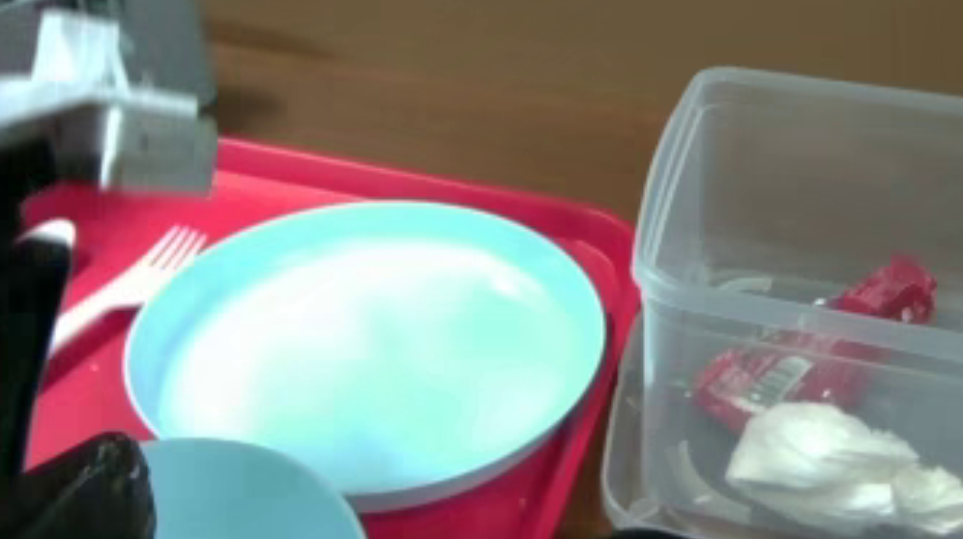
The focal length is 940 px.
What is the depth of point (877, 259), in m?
0.443
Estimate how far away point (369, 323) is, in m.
0.403
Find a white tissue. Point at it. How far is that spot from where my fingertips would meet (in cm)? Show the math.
Where the fingertips would meet: pixel (601, 480), depth: about 9.5 cm
White tissue: pixel (822, 468), depth: about 29.5 cm
Forward = object depth - fingertip depth = 29.5 - 9.5 = 20.0 cm
Right of the fingertips: about 6.9 cm
Down from the fingertips: about 7.0 cm
Distance = sqrt(forward^2 + right^2 + down^2) = sqrt(20.0^2 + 6.9^2 + 7.0^2) = 22.3 cm
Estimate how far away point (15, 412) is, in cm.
22.1
